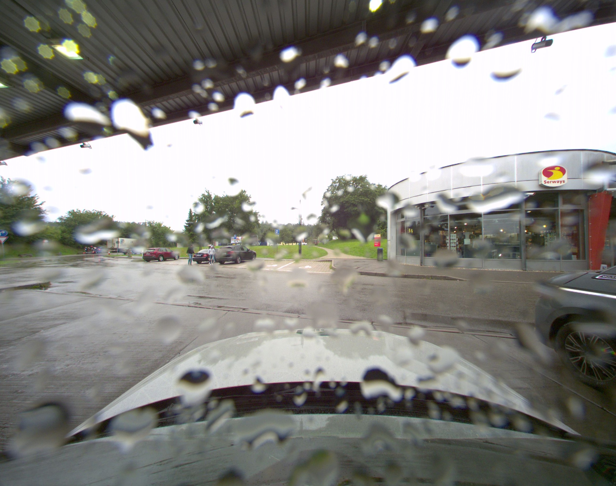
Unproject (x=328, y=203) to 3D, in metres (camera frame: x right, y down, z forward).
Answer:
(3.06, -7.15, 43.95)

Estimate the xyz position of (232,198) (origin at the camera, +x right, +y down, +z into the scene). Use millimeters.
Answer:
(-19396, -10227, 55723)

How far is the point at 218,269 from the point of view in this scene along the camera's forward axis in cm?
1502

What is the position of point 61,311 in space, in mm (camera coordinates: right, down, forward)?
(-5889, 1621, 5407)

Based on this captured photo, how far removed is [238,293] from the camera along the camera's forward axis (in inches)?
283

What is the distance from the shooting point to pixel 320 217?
145ft

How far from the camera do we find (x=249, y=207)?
60318 mm

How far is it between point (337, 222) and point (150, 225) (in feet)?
188

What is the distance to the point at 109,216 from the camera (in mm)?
73182

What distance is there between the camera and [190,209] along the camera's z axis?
157ft

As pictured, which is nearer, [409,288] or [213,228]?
[409,288]

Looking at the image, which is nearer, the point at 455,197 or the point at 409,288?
the point at 409,288

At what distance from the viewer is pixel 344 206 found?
158 ft

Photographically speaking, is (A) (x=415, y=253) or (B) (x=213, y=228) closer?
(A) (x=415, y=253)

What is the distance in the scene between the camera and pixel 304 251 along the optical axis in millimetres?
26939

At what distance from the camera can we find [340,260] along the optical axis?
18.2 m

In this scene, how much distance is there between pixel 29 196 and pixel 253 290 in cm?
5803

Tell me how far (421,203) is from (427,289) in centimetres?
779

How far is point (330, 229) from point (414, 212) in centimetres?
3407

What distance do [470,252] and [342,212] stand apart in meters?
34.0

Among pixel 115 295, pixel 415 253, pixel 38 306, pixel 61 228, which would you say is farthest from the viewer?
pixel 61 228

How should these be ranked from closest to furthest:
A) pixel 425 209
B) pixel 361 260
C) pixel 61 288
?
pixel 61 288 → pixel 425 209 → pixel 361 260

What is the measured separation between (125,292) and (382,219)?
39.4 m
